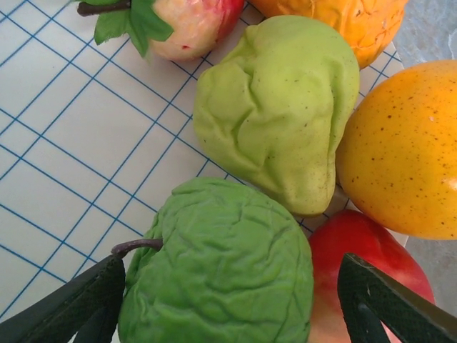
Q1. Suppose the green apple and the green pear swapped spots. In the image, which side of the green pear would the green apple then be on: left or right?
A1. right

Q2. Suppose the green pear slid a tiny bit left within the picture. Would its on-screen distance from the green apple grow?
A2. no

